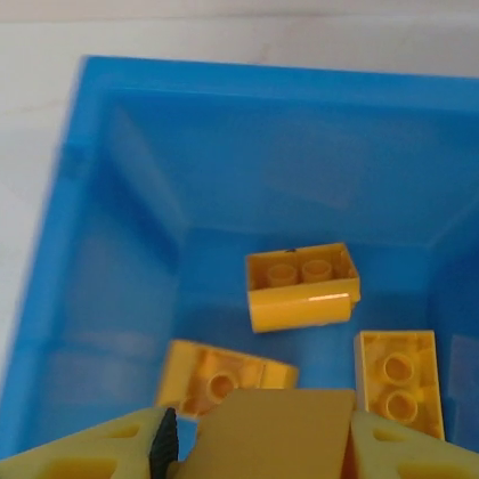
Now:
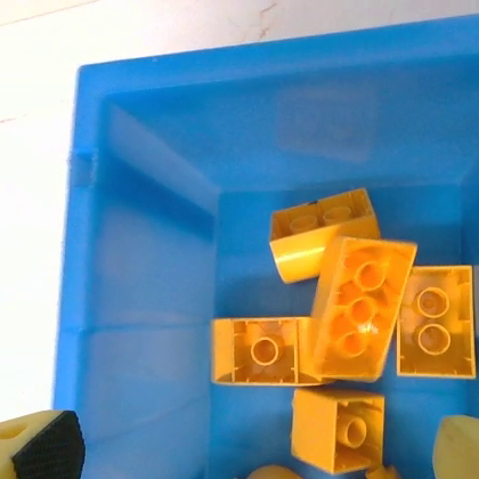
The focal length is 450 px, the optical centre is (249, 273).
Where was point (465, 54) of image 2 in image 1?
out of view
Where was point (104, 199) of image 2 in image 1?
[89, 199]
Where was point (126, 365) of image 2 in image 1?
[78, 398]
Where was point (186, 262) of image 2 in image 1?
[149, 293]
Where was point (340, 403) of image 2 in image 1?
hidden
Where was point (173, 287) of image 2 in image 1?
[135, 318]
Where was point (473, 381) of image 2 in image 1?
hidden
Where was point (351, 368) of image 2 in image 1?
hidden
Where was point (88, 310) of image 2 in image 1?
[52, 323]
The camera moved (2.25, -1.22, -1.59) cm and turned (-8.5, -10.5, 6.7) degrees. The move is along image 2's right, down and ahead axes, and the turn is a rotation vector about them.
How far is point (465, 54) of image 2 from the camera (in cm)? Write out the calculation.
Match in image 1: out of view, so can't triangulate
Depth by eye ≈ 11.8 cm
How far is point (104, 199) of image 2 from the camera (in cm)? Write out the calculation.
Match in image 1: (89, 199)
Lens distortion: small
Without the rotation = (89, 199) rotated by (8.5, 10.5, -6.7) degrees = (162, 148)
Parallax in x = 162 - 104 = 58 px
Pixels from centre = 162 - 249 = -87 px
Depth = (focal length · move right - pixels from centre · move ahead) / parallax = (450 · 2.25 - (-87) · (-1.59)) / 58 = (1012.5 - 138.33) / 58 = 874.17 / 58 = 15.1 cm
